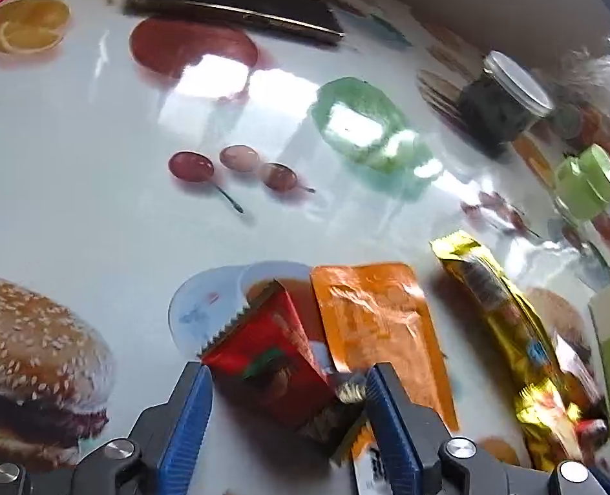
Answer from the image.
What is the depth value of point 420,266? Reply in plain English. I'd estimate 19.8 centimetres.
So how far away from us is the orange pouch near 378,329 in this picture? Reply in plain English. Close to 16.1 centimetres.
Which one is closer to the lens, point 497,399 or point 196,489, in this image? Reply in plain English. Pretty sure it's point 196,489.
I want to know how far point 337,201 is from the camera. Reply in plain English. It's roughly 19.7 centimetres from the lens.
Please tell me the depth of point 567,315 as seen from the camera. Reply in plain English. 24.0 centimetres, roughly.
